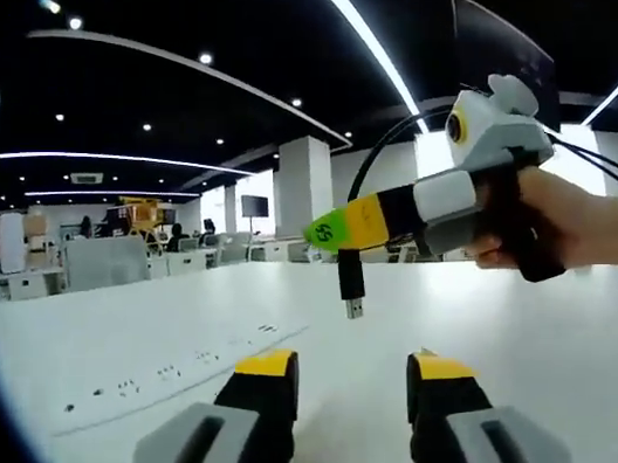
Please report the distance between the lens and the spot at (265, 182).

601.1 centimetres

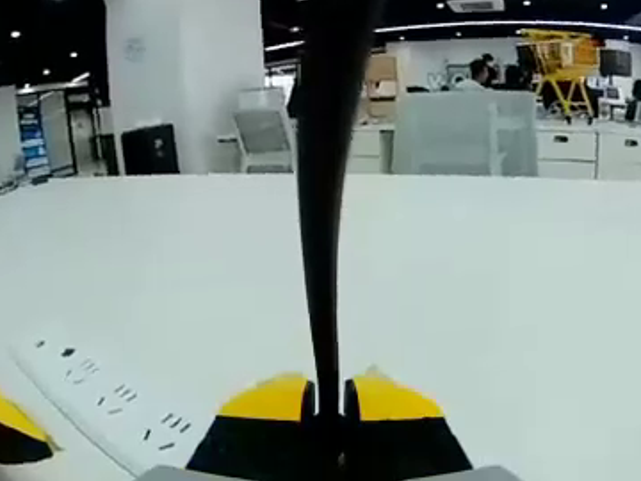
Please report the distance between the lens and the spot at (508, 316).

22.3 centimetres

